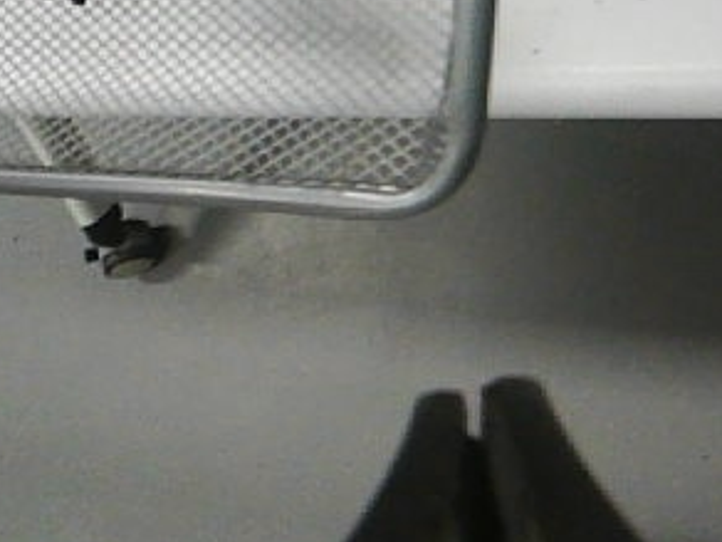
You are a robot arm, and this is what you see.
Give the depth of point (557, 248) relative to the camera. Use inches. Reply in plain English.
The range from the camera to point (557, 248) is 45.4 inches.
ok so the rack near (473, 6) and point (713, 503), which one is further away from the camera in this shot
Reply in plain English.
Given the rack near (473, 6) and point (713, 503), the farther one from the lens is point (713, 503).
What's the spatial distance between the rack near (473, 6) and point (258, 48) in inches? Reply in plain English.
The rack near (473, 6) and point (258, 48) sit about 6.9 inches from each other.
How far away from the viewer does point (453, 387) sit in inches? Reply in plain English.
The camera is separated from point (453, 387) by 47.7 inches.
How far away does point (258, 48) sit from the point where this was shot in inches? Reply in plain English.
The estimated depth of point (258, 48) from the camera is 14.6 inches.
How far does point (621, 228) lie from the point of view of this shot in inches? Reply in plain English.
Point (621, 228) appears at a camera distance of 44.0 inches.
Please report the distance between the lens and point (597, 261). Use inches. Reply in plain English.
Point (597, 261) has a depth from the camera of 44.5 inches.
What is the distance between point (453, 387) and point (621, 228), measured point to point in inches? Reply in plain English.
The distance from point (453, 387) to point (621, 228) is 9.2 inches.
